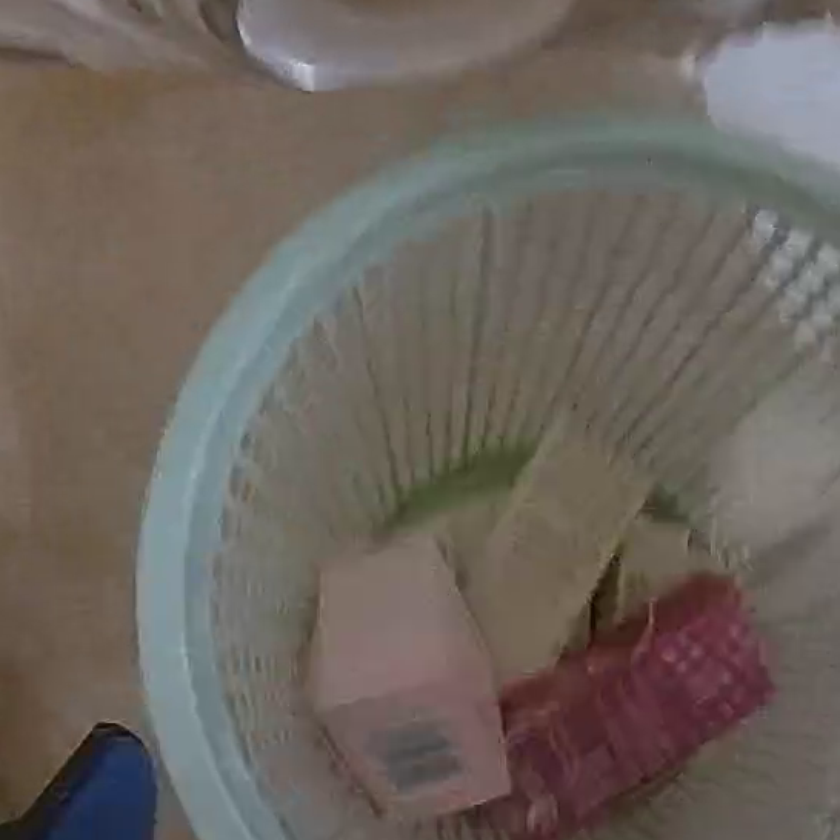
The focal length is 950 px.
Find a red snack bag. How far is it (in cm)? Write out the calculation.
Location: (616, 714)
Opposite edges: (581, 651), (659, 777)
Apparent size = √((659 - 581)² + (777 - 651)²) = 148 px
Actual size ≈ 5.6 cm
Distance = focal length · actual size / apparent size = 950 · 5.6 / 148 = 35.9 cm
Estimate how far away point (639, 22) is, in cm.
17.9
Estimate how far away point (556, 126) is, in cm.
23.7
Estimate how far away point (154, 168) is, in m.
0.46
